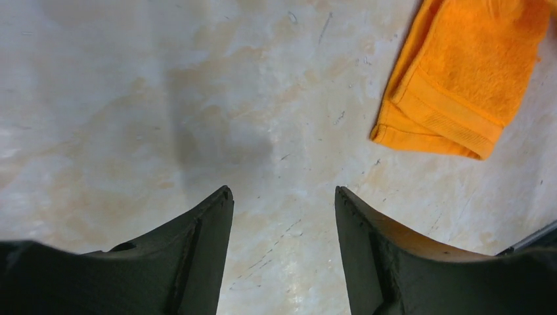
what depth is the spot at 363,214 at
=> 103 mm
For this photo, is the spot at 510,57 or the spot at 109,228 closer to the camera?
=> The spot at 109,228
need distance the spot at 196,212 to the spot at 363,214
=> 62 mm
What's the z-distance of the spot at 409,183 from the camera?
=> 243 mm
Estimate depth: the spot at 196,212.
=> 107 mm
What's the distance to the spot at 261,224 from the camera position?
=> 189 mm
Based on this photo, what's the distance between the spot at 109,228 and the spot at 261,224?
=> 87 mm
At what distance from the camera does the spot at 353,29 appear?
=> 174 mm
